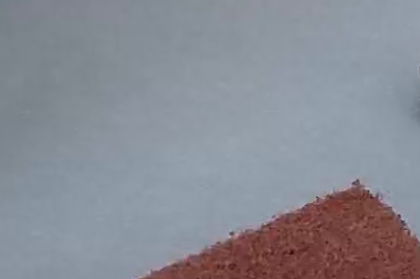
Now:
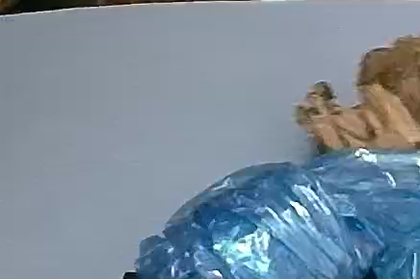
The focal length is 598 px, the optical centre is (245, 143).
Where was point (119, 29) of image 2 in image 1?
out of view
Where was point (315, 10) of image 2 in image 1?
out of view
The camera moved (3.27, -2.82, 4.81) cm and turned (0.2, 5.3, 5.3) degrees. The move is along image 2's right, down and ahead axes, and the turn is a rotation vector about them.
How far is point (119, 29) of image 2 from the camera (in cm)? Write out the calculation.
In image 1: out of view, so can't triangulate
Estimated depth ≈ 31.4 cm
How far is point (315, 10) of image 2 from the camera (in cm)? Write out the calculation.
In image 1: out of view, so can't triangulate
Estimated depth ≈ 32.5 cm
